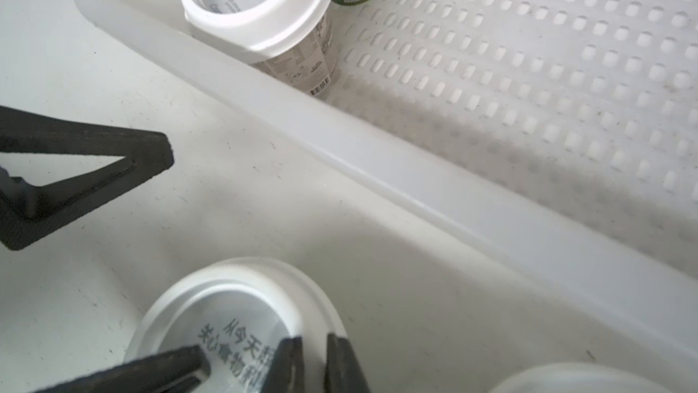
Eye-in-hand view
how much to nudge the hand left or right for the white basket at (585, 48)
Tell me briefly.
14.5 centimetres right or so.
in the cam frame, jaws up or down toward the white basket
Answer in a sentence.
The gripper should go up.
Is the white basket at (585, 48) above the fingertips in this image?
Yes.
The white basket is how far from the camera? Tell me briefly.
Looks like 19.0 centimetres.
